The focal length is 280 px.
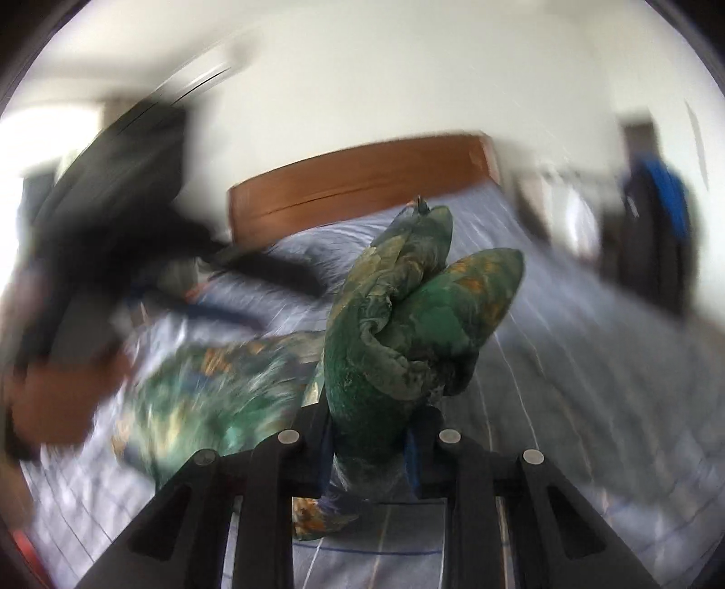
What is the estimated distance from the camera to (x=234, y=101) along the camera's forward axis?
1543mm

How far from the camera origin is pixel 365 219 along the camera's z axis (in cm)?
156.1

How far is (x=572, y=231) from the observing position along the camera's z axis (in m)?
1.21

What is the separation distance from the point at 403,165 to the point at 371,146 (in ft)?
0.80

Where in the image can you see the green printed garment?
(408, 326)

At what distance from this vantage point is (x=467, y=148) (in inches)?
58.15

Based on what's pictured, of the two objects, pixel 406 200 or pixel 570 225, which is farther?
pixel 406 200

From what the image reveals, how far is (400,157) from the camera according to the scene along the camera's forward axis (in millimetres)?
1544

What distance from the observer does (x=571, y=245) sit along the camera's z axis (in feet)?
4.05

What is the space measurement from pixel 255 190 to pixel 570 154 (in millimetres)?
2343

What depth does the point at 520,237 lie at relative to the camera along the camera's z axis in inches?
41.43

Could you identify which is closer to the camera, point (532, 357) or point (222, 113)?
point (532, 357)

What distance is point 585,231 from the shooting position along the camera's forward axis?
3.800 feet

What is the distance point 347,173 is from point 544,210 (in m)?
1.23

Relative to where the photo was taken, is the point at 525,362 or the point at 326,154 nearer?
the point at 525,362

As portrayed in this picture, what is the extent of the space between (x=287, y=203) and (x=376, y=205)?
596mm

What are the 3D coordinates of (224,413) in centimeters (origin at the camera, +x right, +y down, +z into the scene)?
(-15.7, 11.6, 26.7)

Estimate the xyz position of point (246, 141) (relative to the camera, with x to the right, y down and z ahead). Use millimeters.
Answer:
(-894, -1271, 1685)

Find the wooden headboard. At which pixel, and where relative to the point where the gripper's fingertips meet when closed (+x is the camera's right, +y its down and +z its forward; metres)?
(363, 177), offset (-0.015, -0.863, 1.477)
